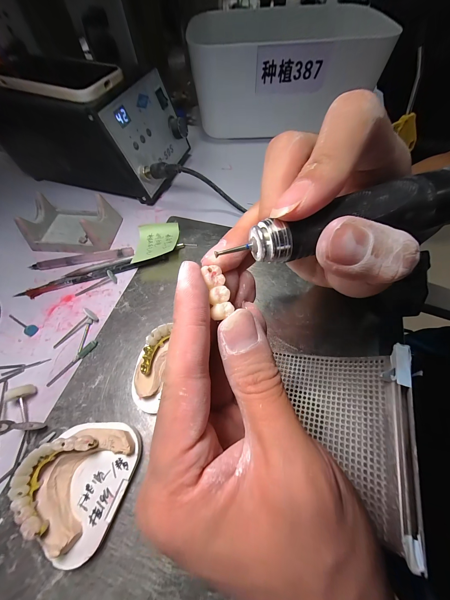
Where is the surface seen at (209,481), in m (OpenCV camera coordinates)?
(-0.005, 0.060, 0.074)

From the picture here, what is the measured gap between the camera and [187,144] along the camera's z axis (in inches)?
14.37

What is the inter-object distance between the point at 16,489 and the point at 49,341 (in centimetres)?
12.5

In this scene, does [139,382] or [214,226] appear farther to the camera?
[214,226]

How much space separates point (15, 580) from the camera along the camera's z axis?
0.146 meters

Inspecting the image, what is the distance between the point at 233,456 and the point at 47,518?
15.9cm

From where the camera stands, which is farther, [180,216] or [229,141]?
[229,141]

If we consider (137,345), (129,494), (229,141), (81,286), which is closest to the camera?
(129,494)

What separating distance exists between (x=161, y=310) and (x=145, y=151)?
214 mm

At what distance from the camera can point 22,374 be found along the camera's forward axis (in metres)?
0.211

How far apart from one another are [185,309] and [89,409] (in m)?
0.177

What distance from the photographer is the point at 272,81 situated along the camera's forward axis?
0.326 m

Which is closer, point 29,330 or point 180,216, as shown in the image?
point 29,330

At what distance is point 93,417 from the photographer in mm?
191

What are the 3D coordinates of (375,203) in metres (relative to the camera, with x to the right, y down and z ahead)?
(0.058, -0.038, 0.087)

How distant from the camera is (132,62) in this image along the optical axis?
1.295 feet

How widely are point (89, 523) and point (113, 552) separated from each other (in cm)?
2.5

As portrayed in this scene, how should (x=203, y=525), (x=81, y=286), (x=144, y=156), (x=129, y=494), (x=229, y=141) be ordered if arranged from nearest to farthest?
(x=203, y=525) < (x=129, y=494) < (x=81, y=286) < (x=144, y=156) < (x=229, y=141)

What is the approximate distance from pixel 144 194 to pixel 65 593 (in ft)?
1.211

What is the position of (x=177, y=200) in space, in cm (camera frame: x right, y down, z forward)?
(-6.9, -14.5, 32.8)

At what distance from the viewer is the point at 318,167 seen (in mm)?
80

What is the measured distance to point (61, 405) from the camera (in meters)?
0.196

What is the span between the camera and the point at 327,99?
0.361 meters
